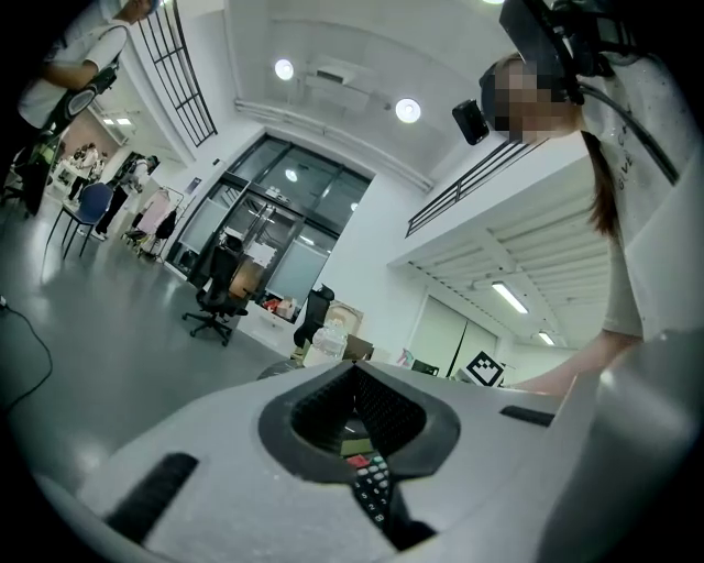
Camera distance of the spot at [404, 173] (meters)? Number only. 3.58
Estimate how far the spot at [413, 245] lies from the spot at [237, 161] in the physical scene. Report lengths in meters. Number only. 4.77
Estimate the distance between the camera and the spot at [237, 161]. Report lengths in meters. Number only. 3.24
how far the spot at [224, 224] from the spot at [387, 212]
Report lengths in meters. Number only. 3.73
The spot at [413, 245] is it farther from camera than the spot at [387, 212]? True or false? false
How far into the scene is the spot at [224, 224], counting from the camera (meters)? Number only. 3.11
